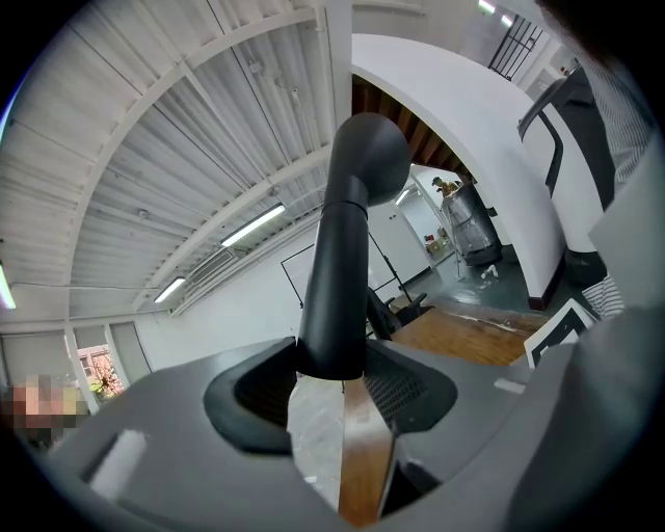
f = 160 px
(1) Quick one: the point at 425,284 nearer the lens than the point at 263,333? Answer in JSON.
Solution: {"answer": true}
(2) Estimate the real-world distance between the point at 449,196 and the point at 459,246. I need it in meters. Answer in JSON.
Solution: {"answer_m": 0.82}
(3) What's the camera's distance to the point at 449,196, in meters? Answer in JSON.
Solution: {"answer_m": 1.81}
